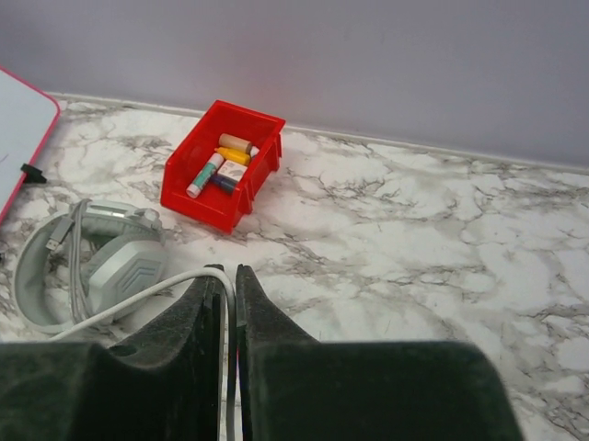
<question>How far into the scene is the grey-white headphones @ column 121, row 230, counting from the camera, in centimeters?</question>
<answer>49.6</answer>
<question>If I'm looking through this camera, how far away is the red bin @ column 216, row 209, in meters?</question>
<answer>0.600</answer>
